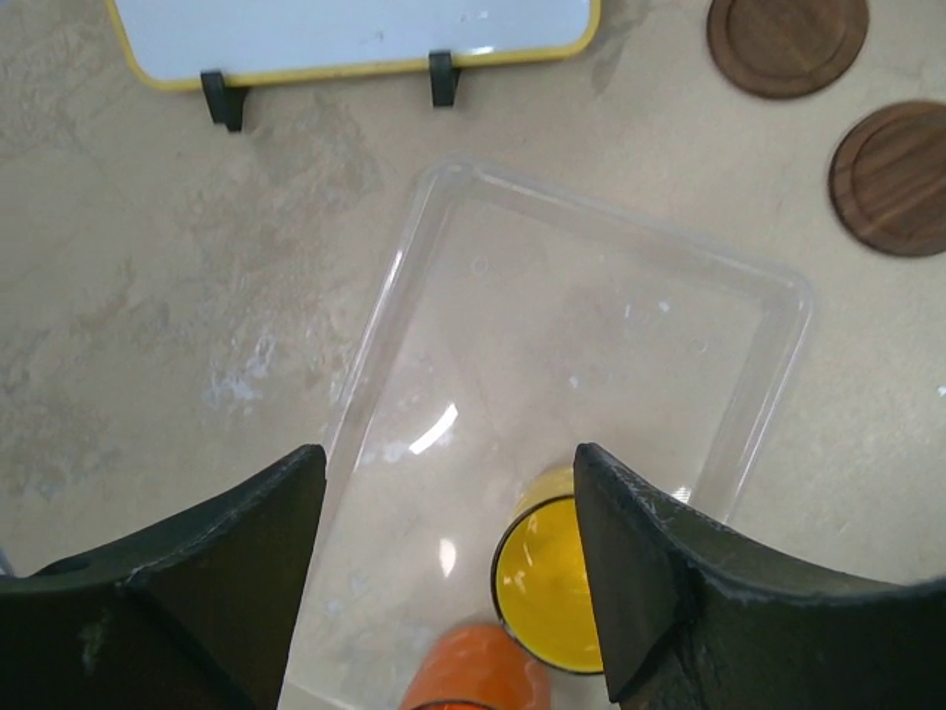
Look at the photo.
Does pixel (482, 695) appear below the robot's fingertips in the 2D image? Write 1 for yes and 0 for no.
1.
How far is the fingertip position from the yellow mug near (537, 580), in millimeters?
Around 162 mm to the yellow mug near (537, 580).
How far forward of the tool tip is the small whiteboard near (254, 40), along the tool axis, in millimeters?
304 mm.
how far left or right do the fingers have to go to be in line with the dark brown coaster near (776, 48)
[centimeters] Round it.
About 19 cm to the right.
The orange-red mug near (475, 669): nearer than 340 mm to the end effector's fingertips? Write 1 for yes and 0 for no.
1
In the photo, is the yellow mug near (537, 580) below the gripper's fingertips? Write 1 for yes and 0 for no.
1.
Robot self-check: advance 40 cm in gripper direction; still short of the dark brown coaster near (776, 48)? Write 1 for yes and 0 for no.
0
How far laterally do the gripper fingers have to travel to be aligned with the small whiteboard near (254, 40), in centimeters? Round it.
13 cm to the left or so.
